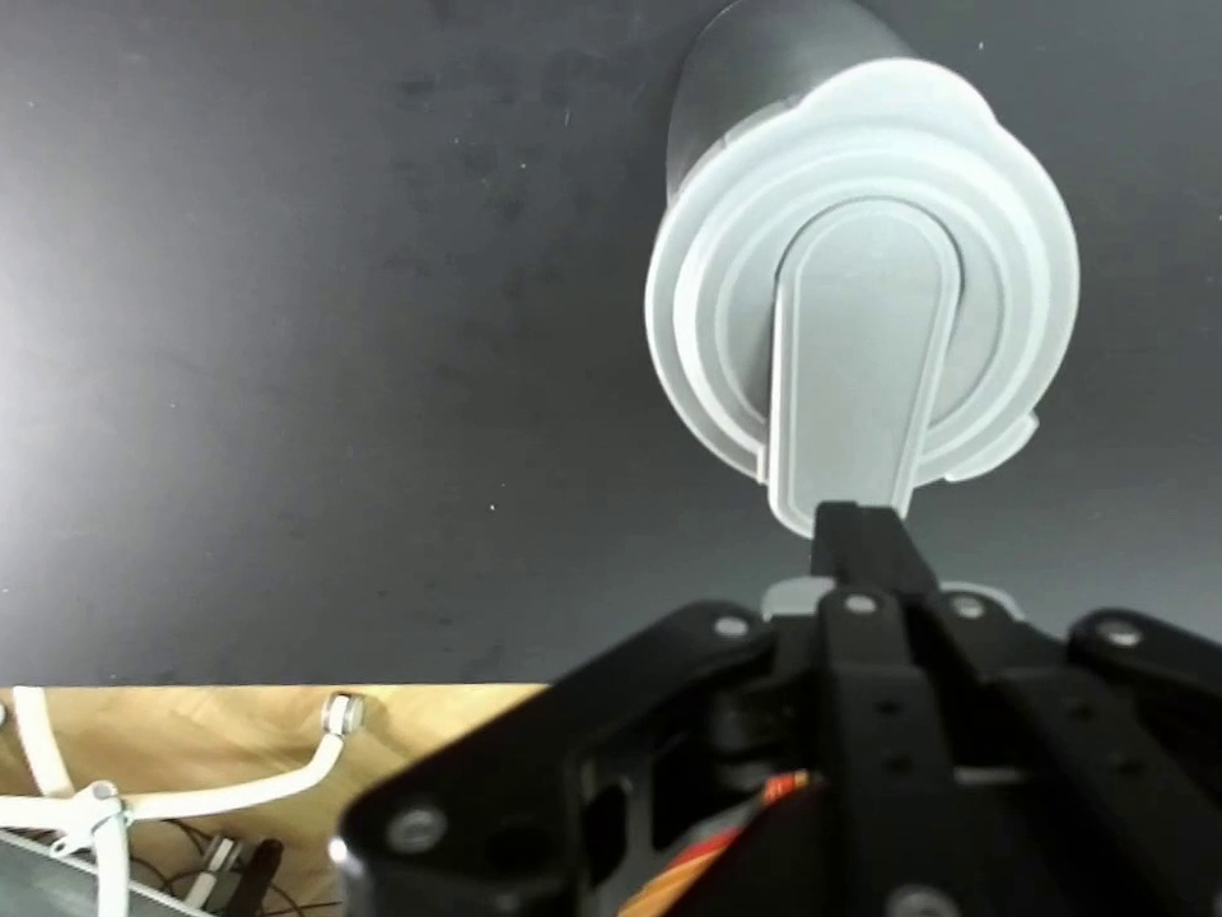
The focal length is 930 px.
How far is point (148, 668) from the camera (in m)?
0.568
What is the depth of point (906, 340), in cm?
19.0
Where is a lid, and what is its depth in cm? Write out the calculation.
Position in the image: (861, 297)
Opposite edges: (667, 392), (1059, 200)
Span in pixels = √((1059 − 667)² + (392 − 200)²) = 436 px
Physical span ≈ 8.7 cm
Distance from the camera = focal length × physical span ÷ span in pixels = 930 × 8.7 ÷ 436 = 18.6 cm
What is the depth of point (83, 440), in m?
0.489
